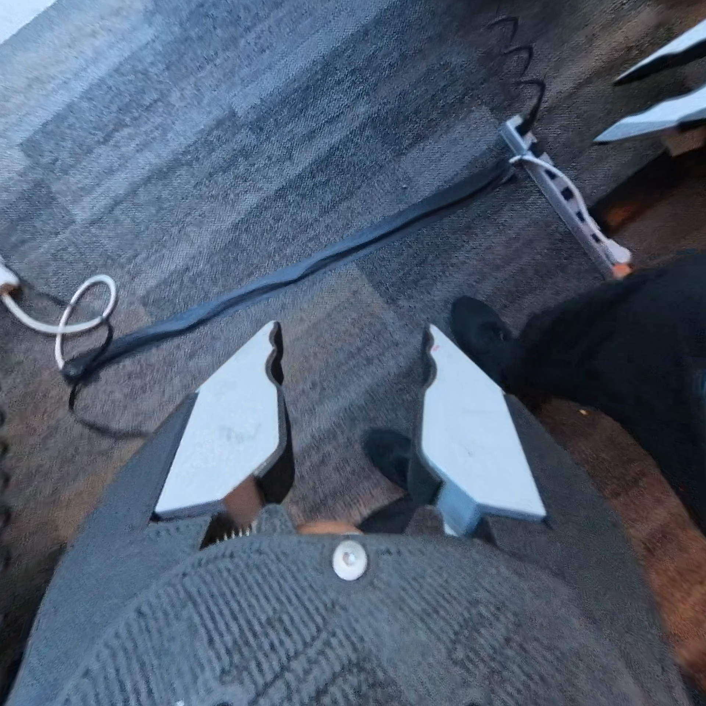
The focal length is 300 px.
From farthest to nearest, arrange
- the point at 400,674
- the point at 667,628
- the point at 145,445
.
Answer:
the point at 667,628, the point at 145,445, the point at 400,674

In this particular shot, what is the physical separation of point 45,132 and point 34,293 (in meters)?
0.42

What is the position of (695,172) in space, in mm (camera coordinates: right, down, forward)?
(864, -455, 747)

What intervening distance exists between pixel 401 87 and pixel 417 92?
0.138ft

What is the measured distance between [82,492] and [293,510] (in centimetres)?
53.4

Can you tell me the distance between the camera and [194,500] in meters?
0.06

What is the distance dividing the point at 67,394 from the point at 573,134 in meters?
1.44

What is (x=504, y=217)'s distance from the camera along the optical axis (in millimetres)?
754

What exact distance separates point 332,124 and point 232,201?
325 mm

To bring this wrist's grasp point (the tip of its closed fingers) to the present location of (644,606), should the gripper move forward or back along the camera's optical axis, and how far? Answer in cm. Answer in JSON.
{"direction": "back", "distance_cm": 10.4}

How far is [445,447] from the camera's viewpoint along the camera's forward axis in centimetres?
7.4

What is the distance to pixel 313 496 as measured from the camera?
2.456 ft

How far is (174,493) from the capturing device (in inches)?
2.50

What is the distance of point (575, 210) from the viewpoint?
724 millimetres

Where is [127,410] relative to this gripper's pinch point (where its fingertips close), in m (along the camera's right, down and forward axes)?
(-0.571, 0.160, 0.599)

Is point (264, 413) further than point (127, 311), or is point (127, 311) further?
point (127, 311)

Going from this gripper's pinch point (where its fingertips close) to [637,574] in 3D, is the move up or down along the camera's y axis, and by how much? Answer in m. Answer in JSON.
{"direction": "down", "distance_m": 0.053}

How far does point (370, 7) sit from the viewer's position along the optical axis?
2.490 feet

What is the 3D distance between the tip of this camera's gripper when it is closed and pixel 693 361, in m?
0.30

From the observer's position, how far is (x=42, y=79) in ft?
2.51

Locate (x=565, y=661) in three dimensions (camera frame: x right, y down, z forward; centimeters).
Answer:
(2.9, 4.1, 4.0)

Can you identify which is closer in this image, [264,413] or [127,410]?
[264,413]

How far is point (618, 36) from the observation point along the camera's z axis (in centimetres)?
74.7

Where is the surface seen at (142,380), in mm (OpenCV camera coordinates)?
(-536, 71, 753)

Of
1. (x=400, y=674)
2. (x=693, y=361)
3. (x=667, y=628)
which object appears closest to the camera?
(x=400, y=674)

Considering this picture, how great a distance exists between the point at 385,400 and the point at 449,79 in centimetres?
83.3

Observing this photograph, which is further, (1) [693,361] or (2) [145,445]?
(1) [693,361]
